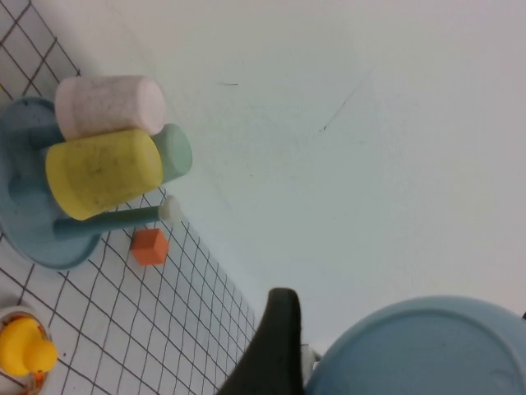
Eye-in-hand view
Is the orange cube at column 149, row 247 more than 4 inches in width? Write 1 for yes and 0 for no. 0
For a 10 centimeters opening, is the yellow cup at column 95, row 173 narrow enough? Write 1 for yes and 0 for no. 1
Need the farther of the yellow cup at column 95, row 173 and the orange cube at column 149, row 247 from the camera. the orange cube
